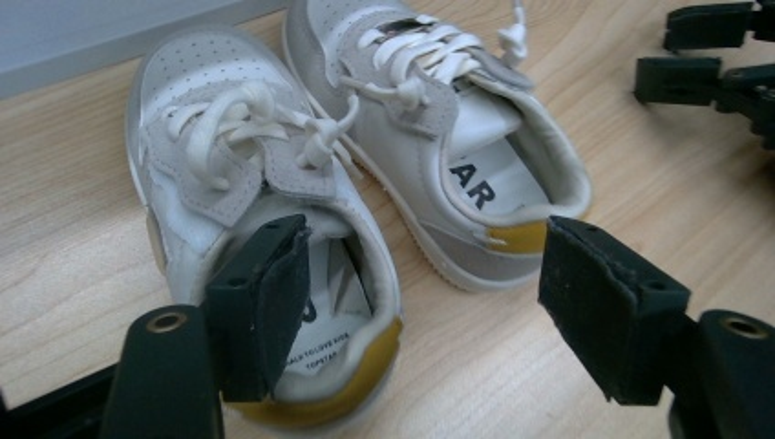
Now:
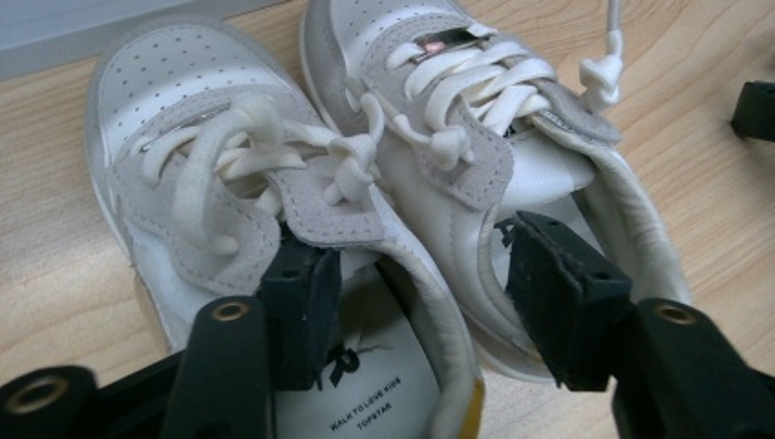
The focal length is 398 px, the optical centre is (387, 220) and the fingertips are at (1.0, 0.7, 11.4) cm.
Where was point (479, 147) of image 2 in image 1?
[432, 93]
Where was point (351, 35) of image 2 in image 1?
[327, 30]
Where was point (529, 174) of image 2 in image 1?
[472, 121]
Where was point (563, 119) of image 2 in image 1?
[491, 73]
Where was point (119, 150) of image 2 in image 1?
[152, 116]
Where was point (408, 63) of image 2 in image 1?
[373, 43]
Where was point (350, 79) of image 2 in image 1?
[328, 63]
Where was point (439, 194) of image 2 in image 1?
[406, 134]
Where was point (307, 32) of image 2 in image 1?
[289, 33]
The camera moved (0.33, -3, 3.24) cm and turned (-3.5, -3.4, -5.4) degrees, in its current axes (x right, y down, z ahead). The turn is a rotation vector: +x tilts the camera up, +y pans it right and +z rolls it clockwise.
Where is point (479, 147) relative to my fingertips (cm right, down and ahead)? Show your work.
Same point in image 1: (432, 93)
Lens distortion: small
With the camera's turn undone = (432, 93) rotated by (3.5, 3.4, 5.4) degrees = (471, 70)
Shift in y = 70 - 147 = -77 px
Pixels from centre = 70 - 220 = -150 px
Depth = (focal length * move down - pixels from centre * move ahead) / shift = (398 * (-3) - (-150) * 3.24) / (-77) = (-1194 - (-486)) / (-77) = -708 / (-77) = 9.2 cm
Right of the camera = (x - centre x) * depth / focal length = (479 - 387) * 9.2 / 398 = 2.1 cm
Down from the camera = (y - centre y) * depth / focal length = (147 - 220) * 9.2 / 398 = -1.7 cm
Offset = (right, down, depth) - fingertips = (2.1, -1.7, 9.2) - (1.0, 0.7, 11.4) = (1.1, -2.4, -2.2) cm
Between the fingers? no
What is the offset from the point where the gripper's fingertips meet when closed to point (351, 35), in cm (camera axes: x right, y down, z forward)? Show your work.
Same point in image 1: (327, 30)
Lens distortion: small
With the camera's turn undone = (327, 30) rotated by (3.5, 3.4, 5.4) degrees = (369, -3)
Shift in y = -3 - 35 = -38 px
Pixels from centre = -3 - 220 = -223 px
Depth = (focal length * move down - pixels from centre * move ahead) / shift = (398 * (-3) - (-223) * 3.24) / (-38) = (-1194 - (-722.52)) / (-38) = -471.48 / (-38) = 12.4 cm
Right of the camera = (x - centre x) * depth / focal length = (351 - 387) * 12.4 / 398 = -1.1 cm
Down from the camera = (y - centre y) * depth / focal length = (35 - 220) * 12.4 / 398 = -5.8 cm
Offset = (right, down, depth) - fingertips = (-1.1, -5.8, 12.4) - (1.0, 0.7, 11.4) = (-2.1, -6.5, 1.0) cm
Between the fingers? no
